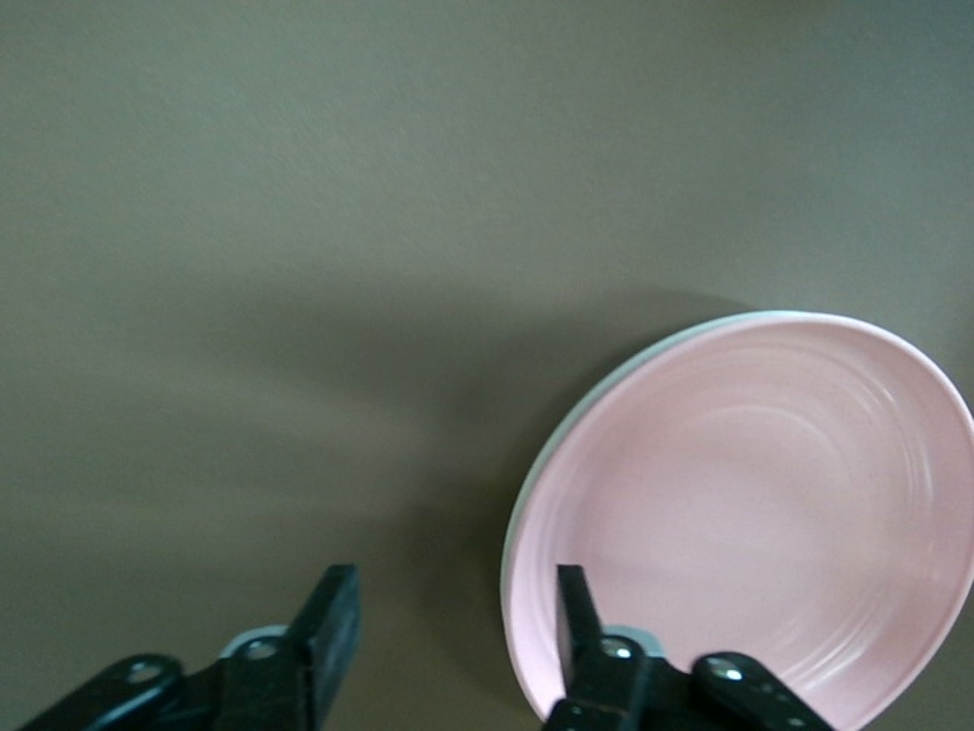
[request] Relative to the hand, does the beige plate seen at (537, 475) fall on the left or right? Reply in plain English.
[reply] Right, that's it.
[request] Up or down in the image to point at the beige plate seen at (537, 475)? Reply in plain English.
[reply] The answer is up.
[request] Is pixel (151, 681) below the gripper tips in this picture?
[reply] Yes.
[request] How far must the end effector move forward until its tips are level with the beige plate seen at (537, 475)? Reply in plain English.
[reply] Around 5.0 centimetres forward.
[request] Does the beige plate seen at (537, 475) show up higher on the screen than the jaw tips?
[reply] Yes.
